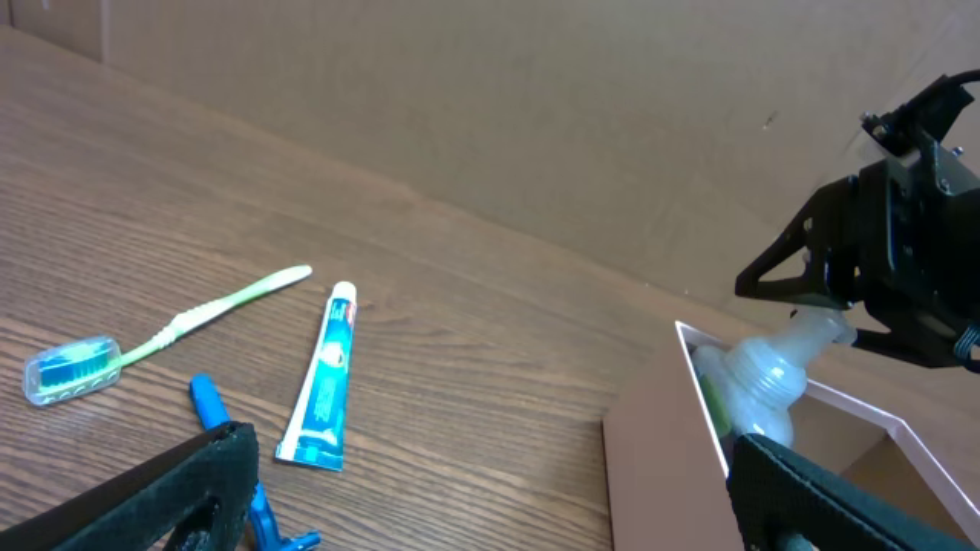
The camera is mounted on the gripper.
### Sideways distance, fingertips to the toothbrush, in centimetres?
left: 19.9

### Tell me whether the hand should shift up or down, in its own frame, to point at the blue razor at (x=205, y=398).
down

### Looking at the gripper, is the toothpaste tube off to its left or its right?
left

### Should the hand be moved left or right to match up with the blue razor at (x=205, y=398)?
left

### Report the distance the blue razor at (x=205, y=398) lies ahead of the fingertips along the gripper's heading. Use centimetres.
12.9

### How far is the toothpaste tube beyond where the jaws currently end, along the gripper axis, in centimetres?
12.3

